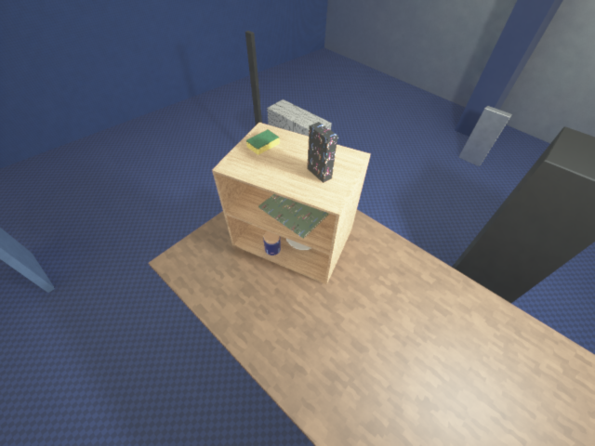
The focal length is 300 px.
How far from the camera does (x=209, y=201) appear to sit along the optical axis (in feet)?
9.092

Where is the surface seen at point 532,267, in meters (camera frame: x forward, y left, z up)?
(1.521, -1.204, -0.226)

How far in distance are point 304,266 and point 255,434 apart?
3.600ft

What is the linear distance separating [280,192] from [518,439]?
1.049 metres

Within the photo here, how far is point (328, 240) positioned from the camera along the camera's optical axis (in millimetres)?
1089

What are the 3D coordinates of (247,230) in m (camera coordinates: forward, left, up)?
(1.384, 0.232, -0.037)

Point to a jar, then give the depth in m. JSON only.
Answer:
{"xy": [271, 243], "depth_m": 1.230}

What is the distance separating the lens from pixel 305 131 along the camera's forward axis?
250.1 centimetres

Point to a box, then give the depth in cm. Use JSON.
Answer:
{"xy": [321, 151], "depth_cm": 89.3}

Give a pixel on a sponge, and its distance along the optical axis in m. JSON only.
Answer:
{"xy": [262, 141], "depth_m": 1.054}

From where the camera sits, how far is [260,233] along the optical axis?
1.375 metres

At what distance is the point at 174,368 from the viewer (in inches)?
73.23

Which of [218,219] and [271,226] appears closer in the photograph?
[271,226]

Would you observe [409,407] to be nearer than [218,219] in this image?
Yes

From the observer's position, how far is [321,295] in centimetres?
119.3

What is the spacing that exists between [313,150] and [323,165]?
0.055m

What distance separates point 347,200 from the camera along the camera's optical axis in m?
0.921

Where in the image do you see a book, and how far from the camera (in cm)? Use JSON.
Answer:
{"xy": [293, 214], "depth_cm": 115.2}

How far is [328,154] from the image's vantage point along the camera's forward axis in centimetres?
88.4

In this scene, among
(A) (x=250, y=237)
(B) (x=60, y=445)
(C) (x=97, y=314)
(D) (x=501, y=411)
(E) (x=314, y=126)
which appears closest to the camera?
(E) (x=314, y=126)

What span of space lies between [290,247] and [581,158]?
126.5 centimetres
